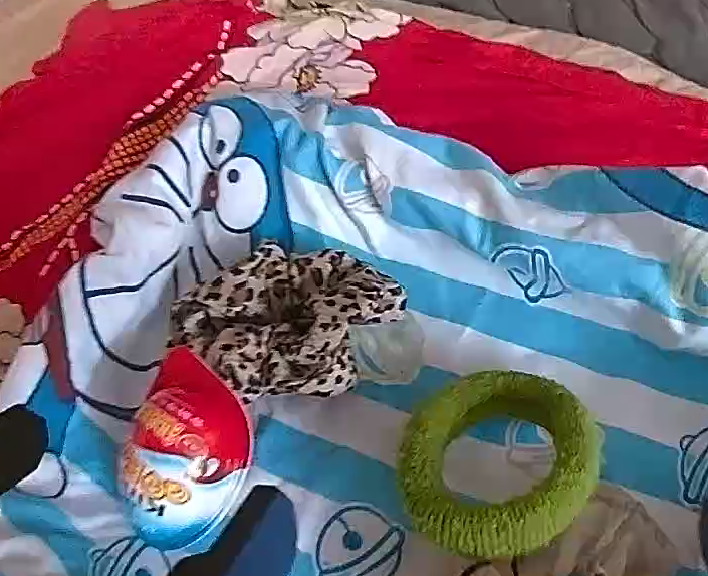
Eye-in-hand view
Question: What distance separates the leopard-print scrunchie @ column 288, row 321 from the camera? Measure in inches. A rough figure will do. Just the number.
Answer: 10

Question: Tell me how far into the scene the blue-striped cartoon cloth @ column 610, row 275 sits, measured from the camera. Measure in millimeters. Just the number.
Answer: 232

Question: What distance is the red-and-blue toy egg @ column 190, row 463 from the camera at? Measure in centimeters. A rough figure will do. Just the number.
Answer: 20

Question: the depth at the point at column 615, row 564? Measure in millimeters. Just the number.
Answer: 170

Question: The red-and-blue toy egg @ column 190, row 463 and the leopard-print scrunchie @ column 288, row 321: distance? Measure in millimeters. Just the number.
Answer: 75

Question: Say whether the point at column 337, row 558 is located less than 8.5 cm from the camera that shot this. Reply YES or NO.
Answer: NO.

